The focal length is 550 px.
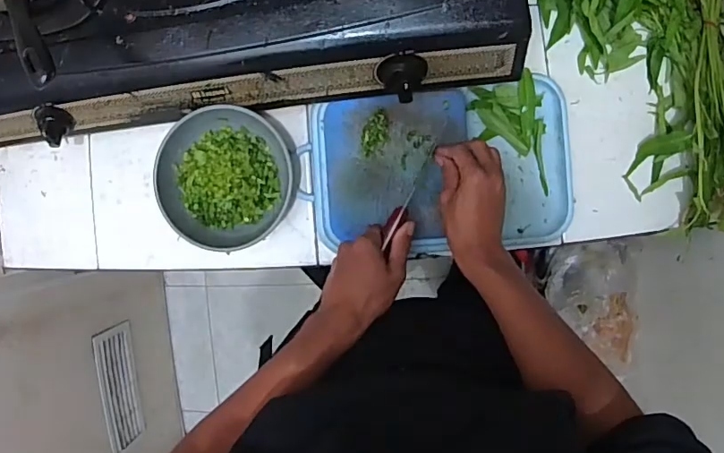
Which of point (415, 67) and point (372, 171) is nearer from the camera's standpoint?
point (415, 67)

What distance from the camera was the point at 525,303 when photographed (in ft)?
1.619

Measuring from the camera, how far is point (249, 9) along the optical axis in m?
0.529

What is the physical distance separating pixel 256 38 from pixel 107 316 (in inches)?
35.77

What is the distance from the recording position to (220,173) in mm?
615

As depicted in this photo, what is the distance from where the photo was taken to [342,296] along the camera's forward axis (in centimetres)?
54.8

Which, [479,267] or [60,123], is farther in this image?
[60,123]

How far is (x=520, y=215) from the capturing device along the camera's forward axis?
65.5 cm

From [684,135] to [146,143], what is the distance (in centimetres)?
68.9

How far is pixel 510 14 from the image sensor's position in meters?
0.528

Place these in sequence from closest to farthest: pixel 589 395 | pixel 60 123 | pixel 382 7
pixel 589 395
pixel 382 7
pixel 60 123

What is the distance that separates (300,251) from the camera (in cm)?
68.2

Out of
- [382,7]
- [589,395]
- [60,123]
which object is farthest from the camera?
[60,123]

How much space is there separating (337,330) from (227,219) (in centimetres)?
21.1

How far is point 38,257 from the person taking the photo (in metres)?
0.696

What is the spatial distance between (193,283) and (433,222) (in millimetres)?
1030

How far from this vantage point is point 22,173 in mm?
680

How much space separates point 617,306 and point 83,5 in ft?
3.658

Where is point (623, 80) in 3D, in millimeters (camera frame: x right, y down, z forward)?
(342, -178, 640)

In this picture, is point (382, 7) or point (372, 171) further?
point (372, 171)

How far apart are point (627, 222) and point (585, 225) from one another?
2.36 inches

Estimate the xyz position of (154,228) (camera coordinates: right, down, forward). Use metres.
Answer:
(-0.268, 0.007, 0.679)

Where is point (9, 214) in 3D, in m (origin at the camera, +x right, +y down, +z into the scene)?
(-0.513, -0.001, 0.689)
